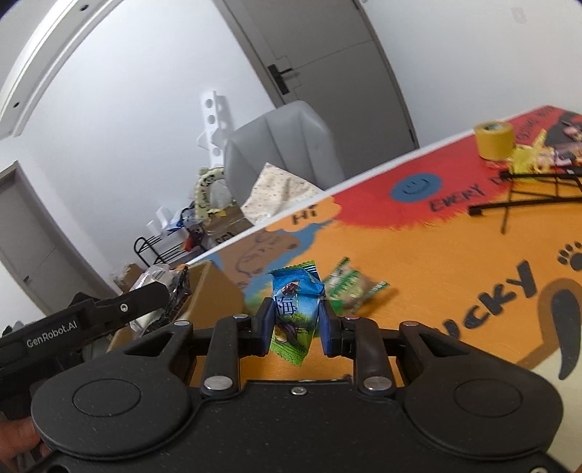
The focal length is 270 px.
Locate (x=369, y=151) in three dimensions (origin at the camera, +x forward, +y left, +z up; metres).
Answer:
(1.956, -0.541, 0.675)

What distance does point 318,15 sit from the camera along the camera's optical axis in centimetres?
137.8

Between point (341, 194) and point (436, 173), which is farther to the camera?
point (341, 194)

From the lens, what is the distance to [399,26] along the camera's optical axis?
3.574ft

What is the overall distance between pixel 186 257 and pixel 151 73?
158.3cm

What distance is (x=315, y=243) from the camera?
447mm

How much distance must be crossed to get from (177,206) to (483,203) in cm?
221.6

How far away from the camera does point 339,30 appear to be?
1445 mm

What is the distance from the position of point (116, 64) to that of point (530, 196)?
2.44 m

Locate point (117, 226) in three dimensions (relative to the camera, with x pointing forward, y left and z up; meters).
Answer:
(2.172, 1.716, 0.132)

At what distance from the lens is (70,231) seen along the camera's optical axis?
6.893ft

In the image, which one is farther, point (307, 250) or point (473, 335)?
point (307, 250)

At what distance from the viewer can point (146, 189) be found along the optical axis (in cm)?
200.5

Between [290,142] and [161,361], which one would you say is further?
[290,142]

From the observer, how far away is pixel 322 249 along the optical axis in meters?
0.43

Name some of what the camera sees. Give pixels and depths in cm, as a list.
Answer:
- green snack packet (351, 287): 30.2 cm
- box (215, 295): 31.9 cm

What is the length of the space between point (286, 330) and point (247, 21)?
78.84 inches

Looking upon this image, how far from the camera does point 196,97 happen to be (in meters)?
1.66
